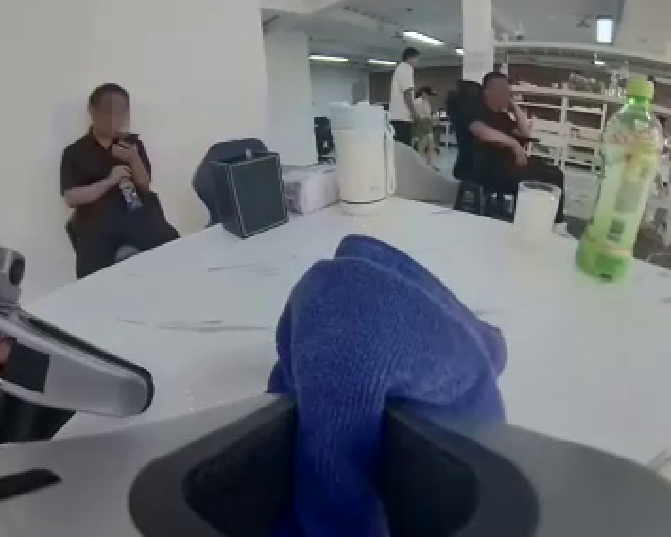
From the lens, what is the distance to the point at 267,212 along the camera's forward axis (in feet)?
1.429

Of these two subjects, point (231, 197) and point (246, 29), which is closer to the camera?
point (231, 197)

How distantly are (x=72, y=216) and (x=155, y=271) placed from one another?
4.469ft

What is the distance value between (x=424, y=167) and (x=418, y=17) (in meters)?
4.581

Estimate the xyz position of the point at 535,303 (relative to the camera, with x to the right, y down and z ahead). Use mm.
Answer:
(198, 36, 248)

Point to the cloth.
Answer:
(377, 350)

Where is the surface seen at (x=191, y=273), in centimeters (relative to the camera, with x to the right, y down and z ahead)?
(-18.7, 0.7, 34.9)

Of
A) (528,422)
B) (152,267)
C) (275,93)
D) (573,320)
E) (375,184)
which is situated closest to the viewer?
(528,422)

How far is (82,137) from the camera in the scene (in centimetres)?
110.1

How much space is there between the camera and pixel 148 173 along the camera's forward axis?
4.310ft

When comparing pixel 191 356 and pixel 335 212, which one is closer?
pixel 191 356

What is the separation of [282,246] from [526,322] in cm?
30.8

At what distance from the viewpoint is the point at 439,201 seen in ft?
3.896

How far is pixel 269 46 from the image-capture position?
12.727ft

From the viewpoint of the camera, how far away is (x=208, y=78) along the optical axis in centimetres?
151.8

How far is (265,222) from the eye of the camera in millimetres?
441

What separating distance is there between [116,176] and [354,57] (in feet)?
17.992

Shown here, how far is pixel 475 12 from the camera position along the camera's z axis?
75.30 inches
